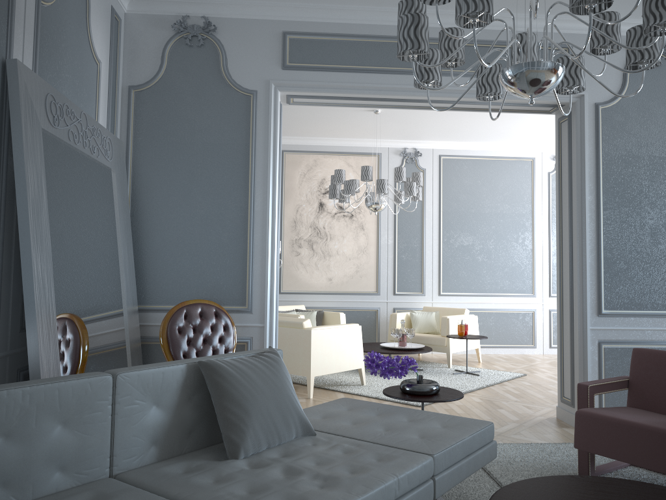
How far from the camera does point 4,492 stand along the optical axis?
1.52 meters

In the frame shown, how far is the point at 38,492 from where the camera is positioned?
1588mm

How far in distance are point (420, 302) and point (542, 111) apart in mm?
3737

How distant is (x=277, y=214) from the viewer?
12.3 ft

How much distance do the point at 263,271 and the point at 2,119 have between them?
1.83 metres

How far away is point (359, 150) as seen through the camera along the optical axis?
7496 millimetres

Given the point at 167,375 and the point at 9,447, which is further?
the point at 167,375

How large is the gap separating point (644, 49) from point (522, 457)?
84.7 inches

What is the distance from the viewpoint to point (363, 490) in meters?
1.67

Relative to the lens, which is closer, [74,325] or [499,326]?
[74,325]

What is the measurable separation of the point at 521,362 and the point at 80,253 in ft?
18.0

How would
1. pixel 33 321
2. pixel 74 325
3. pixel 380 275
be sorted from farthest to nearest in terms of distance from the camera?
pixel 380 275
pixel 74 325
pixel 33 321

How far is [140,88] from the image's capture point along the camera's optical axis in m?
3.70

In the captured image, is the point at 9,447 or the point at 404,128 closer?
the point at 9,447

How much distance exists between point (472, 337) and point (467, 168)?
105 inches

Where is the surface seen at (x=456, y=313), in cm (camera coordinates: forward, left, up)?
(681, -146, -87)

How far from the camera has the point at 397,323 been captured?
6.72 meters

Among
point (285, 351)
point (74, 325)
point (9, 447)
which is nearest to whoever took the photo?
point (9, 447)

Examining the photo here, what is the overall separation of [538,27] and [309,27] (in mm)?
1556

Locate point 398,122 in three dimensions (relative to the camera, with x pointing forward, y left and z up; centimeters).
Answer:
(659, -75, 135)

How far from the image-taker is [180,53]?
12.3 feet

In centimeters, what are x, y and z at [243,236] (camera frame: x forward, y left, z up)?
(370, 57, 2)

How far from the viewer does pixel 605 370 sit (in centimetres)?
382
